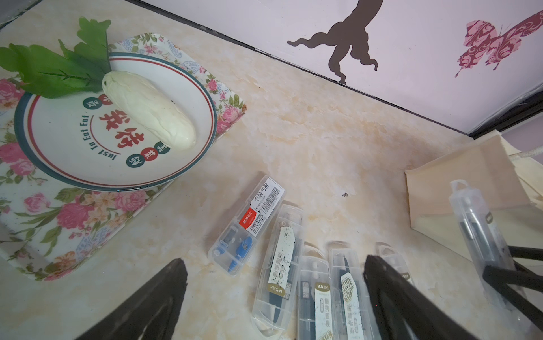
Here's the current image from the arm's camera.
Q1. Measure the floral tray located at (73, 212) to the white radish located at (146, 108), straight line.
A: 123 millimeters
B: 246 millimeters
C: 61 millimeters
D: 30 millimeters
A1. A

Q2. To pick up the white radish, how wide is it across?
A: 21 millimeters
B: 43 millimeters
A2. B

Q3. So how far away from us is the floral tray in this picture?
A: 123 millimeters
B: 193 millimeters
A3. B

